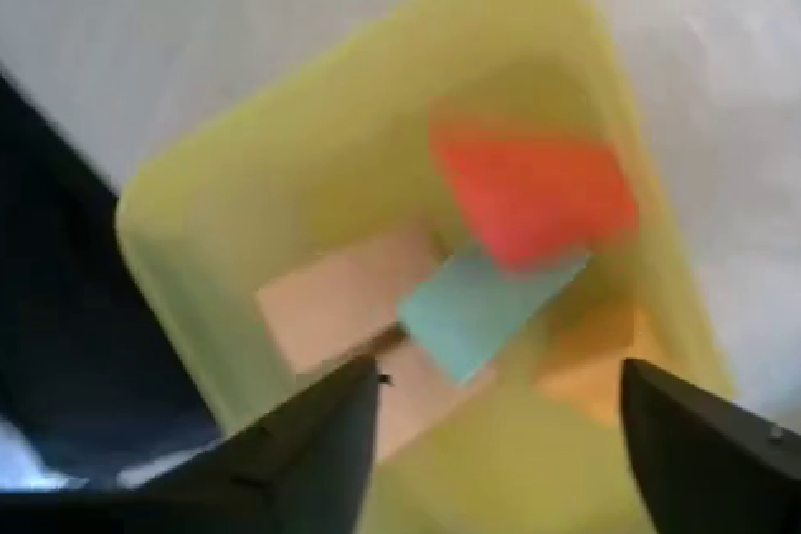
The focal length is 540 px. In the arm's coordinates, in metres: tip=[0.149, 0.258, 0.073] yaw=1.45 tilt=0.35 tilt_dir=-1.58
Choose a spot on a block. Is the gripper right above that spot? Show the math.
Block: at (331, 303)
Where the gripper would land: (539, 308)
Error right in the picture ≈ -0.061 m
Error up in the picture ≈ -0.006 m
Picture right, in the arm's axes = (cos(yaw), sin(yaw)) = (cos(1.45), sin(1.45)) = (0.121, 0.993)
Picture up, in the arm's axes = (-sin(yaw), cos(yaw)) = (-0.993, 0.121)
Move = error right × picture right + error up × picture up = -0.061 × (0.121, 0.993) + (-0.006) × (-0.993, 0.121) = (-0.001, -0.061) m
New position = tip + move = (0.149, 0.258) + (-0.001, -0.061) = (0.148, 0.197) m
Length of the move = √((-0.001)² + (-0.061)²) = 0.061 m
Lined up (within 0.02 m)? 0.061 ≥ 0.02, so no
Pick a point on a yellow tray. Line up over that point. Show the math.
Yellow tray: at (504, 505)
Where the gripper would land: (539, 308)
Error right in the picture ≈ -0.012 m
Error up in the picture ≈ -0.093 m
Picture right, in the arm's axes = (cos(yaw), sin(yaw)) = (cos(1.45), sin(1.45)) = (0.121, 0.993)
Picture up, in the arm's axes = (-sin(yaw), cos(yaw)) = (-0.993, 0.121)
Move = error right × picture right + error up × picture up = -0.012 × (0.121, 0.993) + (-0.093) × (-0.993, 0.121) = (0.091, -0.023) m
New position = tip + move = (0.149, 0.258) + (0.091, -0.023) = (0.240, 0.235) m
Length of the move = √(0.091² + (-0.023)²) = 0.094 m
Lined up already (within 0.02 m)? 0.094 ≥ 0.02, so no
